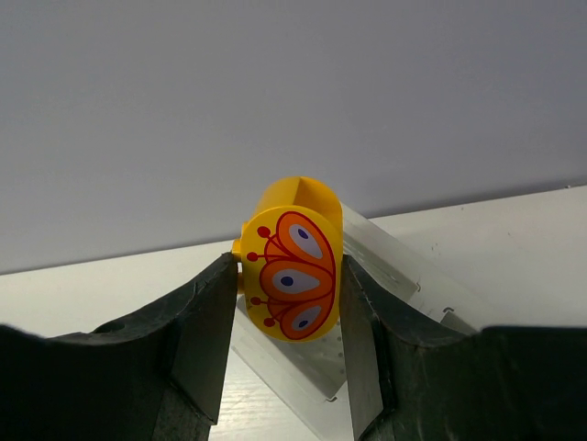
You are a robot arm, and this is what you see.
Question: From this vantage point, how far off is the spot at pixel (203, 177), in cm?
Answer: Close to 27.5 cm.

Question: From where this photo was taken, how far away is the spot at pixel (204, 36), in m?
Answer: Maybe 0.173 m.

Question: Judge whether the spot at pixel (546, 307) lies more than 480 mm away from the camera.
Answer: No

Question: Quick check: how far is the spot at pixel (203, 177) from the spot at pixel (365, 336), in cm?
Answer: Best guess: 21.9 cm.

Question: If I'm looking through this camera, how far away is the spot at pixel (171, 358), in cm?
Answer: It's roughly 7.3 cm from the lens.

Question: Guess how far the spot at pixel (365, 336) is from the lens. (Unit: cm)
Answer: The depth is 8.5 cm.

